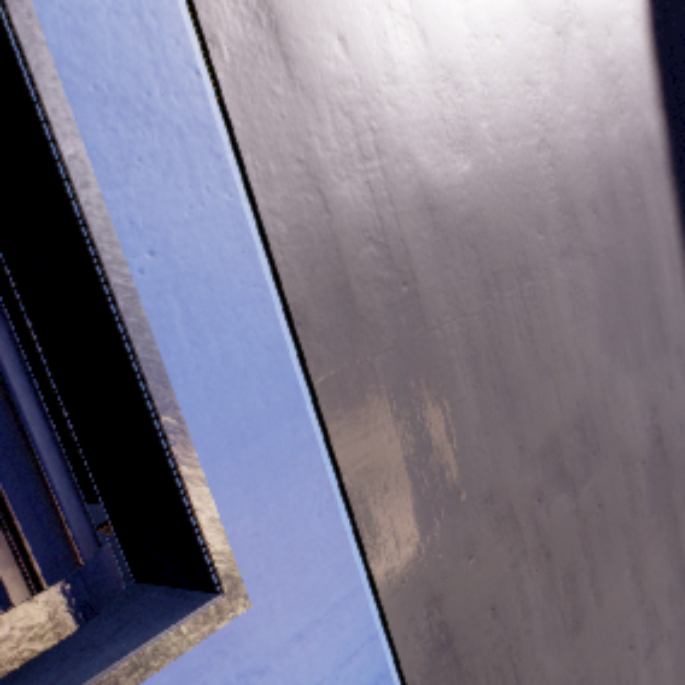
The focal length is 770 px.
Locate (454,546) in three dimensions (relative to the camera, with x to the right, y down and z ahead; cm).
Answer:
(40, 73, 265)

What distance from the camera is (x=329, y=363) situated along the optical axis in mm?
2343

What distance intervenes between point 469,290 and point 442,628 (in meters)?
1.23

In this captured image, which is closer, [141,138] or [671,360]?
[141,138]

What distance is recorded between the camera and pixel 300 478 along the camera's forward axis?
2.19m

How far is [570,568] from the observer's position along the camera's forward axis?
126 inches

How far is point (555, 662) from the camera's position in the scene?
3.03 metres

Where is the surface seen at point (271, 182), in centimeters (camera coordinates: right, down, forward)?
(-20, -43, 229)

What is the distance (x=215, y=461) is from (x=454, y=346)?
3.71 feet

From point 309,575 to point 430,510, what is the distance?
591 mm

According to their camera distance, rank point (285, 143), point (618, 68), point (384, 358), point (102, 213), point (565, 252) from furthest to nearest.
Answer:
point (618, 68) → point (565, 252) → point (384, 358) → point (285, 143) → point (102, 213)

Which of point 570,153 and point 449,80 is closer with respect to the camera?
point 449,80

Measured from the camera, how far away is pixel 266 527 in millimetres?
2076

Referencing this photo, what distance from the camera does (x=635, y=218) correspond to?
4.03 m

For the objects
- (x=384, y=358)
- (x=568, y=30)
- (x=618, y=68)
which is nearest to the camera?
(x=384, y=358)

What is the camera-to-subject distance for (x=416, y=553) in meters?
2.50

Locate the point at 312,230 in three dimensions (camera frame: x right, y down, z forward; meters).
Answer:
(-0.09, -0.31, 2.38)

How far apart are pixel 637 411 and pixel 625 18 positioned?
1.96 m

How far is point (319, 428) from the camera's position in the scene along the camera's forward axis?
2294 millimetres

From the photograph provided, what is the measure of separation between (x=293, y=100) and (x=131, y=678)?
1657 millimetres

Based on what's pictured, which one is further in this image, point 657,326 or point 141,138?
point 657,326

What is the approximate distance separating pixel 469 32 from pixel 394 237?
3.18ft

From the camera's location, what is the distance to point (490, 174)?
10.2 ft
